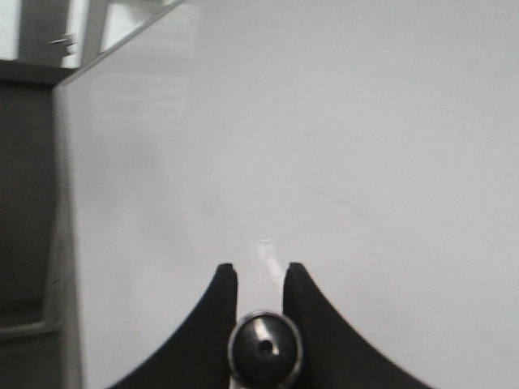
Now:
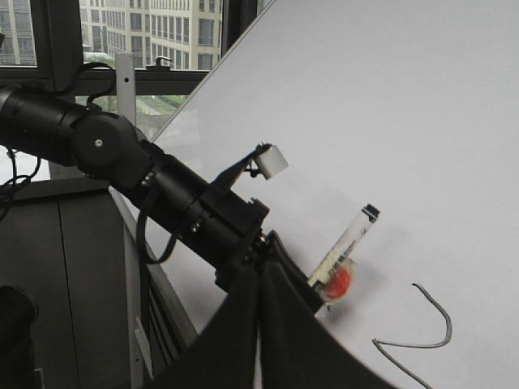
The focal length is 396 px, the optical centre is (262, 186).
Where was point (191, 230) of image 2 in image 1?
moved
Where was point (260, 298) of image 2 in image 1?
on the gripper
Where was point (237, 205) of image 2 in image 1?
moved
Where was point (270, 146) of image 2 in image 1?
moved
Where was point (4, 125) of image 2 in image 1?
moved
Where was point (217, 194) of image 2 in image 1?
moved
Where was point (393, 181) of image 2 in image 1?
[416, 234]
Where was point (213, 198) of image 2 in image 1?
moved
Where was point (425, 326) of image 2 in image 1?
out of view
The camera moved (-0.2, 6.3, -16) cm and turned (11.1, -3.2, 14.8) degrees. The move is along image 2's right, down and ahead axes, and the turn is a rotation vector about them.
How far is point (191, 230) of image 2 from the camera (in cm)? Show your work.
Same point in image 1: it moved, so can't triangulate
Depth by eye ~ 33.3 cm
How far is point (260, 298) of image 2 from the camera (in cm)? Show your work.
Same point in image 1: it moves with the camera, so can't triangulate
Depth by eye ~ 9.3 cm
